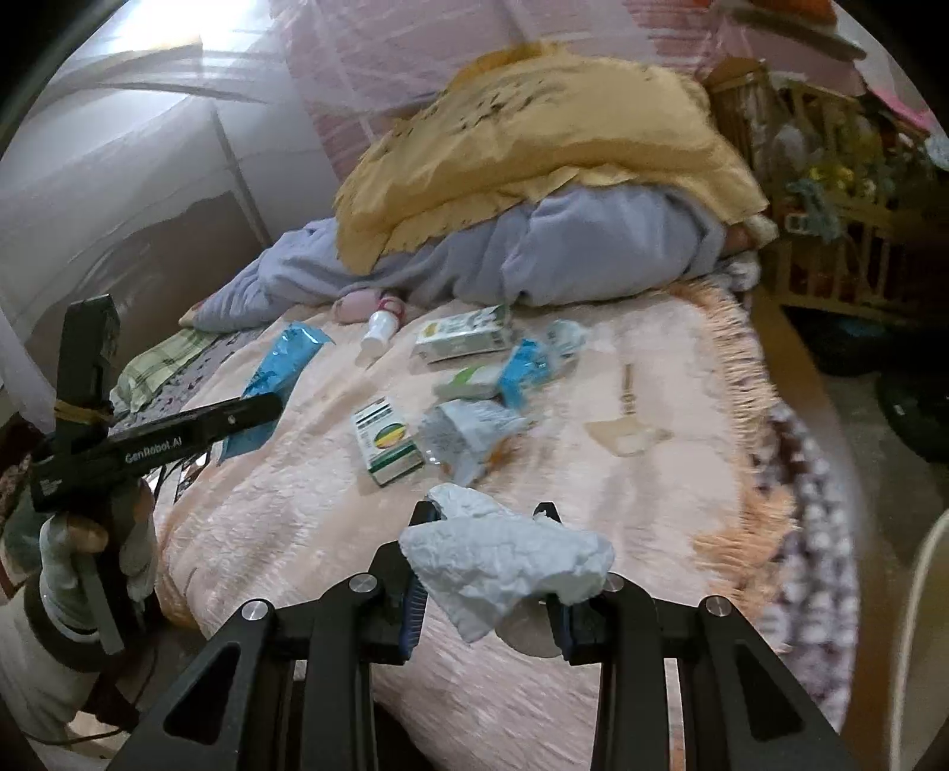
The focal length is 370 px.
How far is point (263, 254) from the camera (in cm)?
106.0
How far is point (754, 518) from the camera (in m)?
0.17
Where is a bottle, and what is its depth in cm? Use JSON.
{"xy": [387, 319], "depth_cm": 53.3}
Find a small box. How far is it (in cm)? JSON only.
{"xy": [390, 454], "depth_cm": 31.3}
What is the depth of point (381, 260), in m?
0.58
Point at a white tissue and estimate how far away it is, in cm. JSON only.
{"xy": [486, 558], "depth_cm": 7.9}
